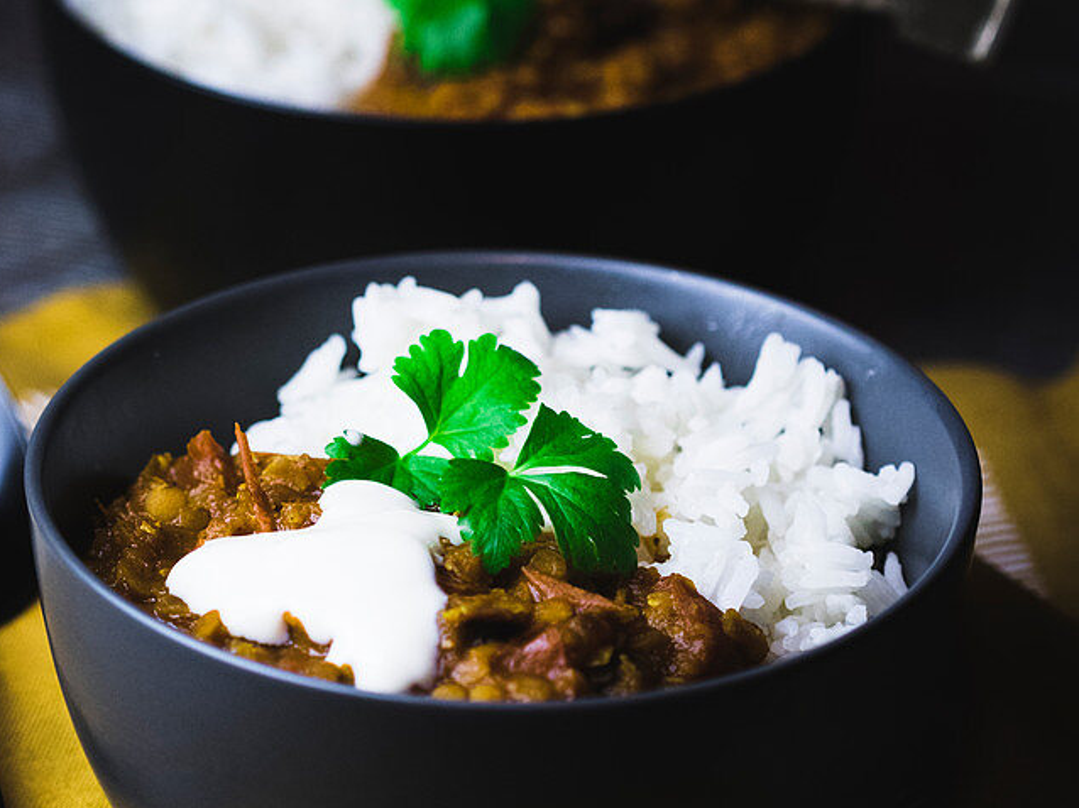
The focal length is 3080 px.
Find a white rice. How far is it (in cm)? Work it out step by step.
Position in the image: (685, 442)
Edges: (339, 335), (892, 536)
Apparent size = sqrt((892 - 339)^2 + (536 - 335)^2) = 588 px
True size ≈ 9.1 cm
Distance from the camera = focal length * true size / apparent size = 3080 * 9.1 / 588 = 47.7 cm
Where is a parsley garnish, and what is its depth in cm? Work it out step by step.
Position in the image: (482, 480)
Edges: (393, 376), (635, 540)
Apparent size = sqrt((635 - 393)^2 + (540 - 376)^2) = 292 px
True size ≈ 4.3 cm
Distance from the camera = focal length * true size / apparent size = 3080 * 4.3 / 292 = 45.4 cm
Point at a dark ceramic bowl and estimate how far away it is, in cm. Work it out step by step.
Position in the image: (498, 781)
Edges: (49, 633), (944, 759)
Apparent size = sqrt((944 - 49)^2 + (759 - 633)^2) = 904 px
True size ≈ 12.4 cm
Distance from the camera = focal length * true size / apparent size = 3080 * 12.4 / 904 = 42.2 cm
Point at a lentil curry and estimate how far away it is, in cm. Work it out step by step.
Position in the image: (474, 619)
Edges: (105, 514), (753, 665)
Apparent size = sqrt((753 - 105)^2 + (665 - 514)^2) = 665 px
True size ≈ 9.5 cm
Distance from the camera = focal length * true size / apparent size = 3080 * 9.5 / 665 = 44.0 cm
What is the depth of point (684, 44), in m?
0.628
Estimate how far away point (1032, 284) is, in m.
0.673
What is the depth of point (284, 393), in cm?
49.7
